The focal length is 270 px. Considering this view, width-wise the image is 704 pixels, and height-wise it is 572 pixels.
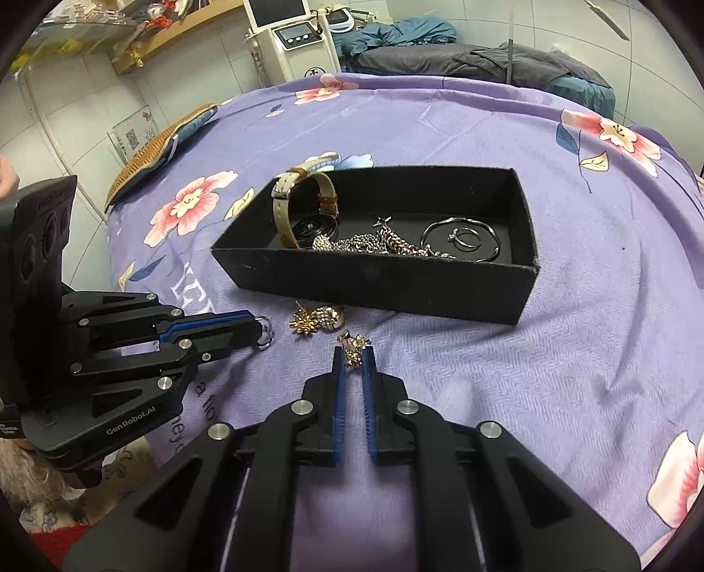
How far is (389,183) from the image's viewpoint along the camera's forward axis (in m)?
0.186

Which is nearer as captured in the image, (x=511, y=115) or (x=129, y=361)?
(x=129, y=361)

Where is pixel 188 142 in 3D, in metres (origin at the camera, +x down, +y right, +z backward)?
(-0.393, -0.447, -0.571)

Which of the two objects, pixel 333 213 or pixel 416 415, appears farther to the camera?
pixel 333 213

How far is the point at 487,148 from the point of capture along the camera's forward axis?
241 mm

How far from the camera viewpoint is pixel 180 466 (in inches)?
1.90

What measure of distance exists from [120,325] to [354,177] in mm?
186

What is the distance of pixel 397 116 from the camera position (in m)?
0.351

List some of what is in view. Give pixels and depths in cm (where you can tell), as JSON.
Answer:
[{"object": "gold earring", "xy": [353, 346], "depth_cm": 14.0}, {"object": "purple bedspread", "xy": [572, 330], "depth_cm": 10.1}, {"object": "bangle", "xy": [462, 239]}, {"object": "black box", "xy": [383, 286], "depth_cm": 13.6}, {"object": "watch", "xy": [299, 207], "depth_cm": 23.4}]

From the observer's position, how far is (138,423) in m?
0.070

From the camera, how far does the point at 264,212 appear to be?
0.703 feet

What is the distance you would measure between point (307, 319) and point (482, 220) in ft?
0.456

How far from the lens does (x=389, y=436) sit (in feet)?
0.231

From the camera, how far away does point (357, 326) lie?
0.151 metres

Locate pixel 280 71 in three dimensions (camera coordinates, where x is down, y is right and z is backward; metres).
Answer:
(-1.120, -0.369, -1.051)

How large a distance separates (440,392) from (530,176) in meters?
0.210

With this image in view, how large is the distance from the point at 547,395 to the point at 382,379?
0.078 metres
